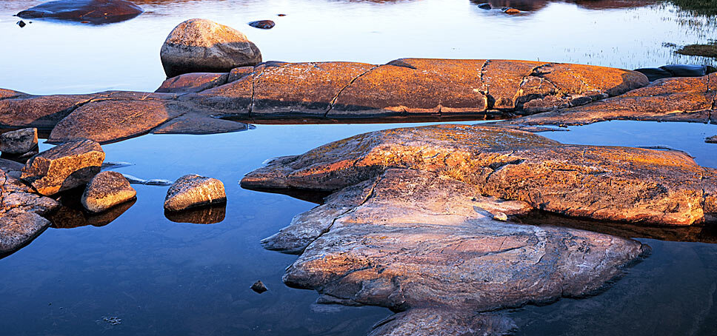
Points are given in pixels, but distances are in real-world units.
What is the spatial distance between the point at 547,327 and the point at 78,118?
9.50 metres

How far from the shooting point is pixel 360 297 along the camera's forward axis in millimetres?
5989

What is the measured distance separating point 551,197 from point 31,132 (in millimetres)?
8332

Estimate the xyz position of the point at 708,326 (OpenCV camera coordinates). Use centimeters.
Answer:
(288, 131, 555)

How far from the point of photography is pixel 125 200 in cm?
895

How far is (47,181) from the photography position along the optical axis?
910 centimetres

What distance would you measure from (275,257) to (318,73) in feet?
24.8

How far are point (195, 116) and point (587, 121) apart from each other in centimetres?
706

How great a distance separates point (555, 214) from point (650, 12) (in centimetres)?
2525

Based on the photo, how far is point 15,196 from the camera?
341 inches

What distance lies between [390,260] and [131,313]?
232 centimetres

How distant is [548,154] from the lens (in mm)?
8745

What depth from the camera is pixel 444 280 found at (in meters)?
6.06

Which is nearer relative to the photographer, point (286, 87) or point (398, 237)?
point (398, 237)

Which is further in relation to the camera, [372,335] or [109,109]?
[109,109]

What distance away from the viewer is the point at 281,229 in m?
7.71

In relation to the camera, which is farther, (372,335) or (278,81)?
(278,81)

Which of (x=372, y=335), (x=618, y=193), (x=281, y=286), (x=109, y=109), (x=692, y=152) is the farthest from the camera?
(x=109, y=109)

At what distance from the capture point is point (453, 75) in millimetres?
13909

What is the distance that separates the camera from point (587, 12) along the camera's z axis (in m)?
30.5

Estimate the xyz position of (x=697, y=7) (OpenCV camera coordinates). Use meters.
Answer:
(15.21, -7.24, 30.60)

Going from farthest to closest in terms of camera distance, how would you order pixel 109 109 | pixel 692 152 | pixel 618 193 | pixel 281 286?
pixel 109 109 → pixel 692 152 → pixel 618 193 → pixel 281 286

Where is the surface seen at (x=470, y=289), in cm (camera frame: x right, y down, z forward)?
(98, 106, 596)
